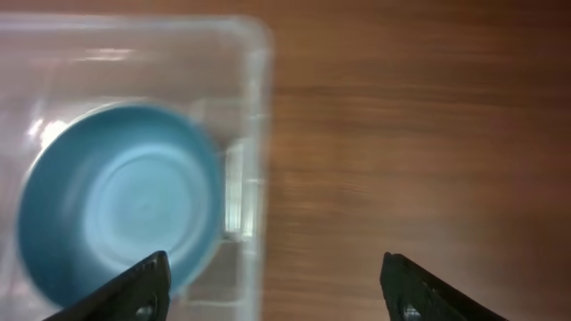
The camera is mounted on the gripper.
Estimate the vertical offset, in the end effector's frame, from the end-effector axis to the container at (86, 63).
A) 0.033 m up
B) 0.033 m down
A) 0.033 m up

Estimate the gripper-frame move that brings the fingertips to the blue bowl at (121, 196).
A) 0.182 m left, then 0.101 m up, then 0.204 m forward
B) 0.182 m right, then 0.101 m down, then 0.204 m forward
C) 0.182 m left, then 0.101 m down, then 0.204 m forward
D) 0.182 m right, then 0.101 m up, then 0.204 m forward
C) 0.182 m left, then 0.101 m down, then 0.204 m forward

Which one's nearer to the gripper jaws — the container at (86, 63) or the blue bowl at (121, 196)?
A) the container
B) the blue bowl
B) the blue bowl

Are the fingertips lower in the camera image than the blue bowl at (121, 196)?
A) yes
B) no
A) yes

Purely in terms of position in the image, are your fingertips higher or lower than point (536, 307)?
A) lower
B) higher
B) higher

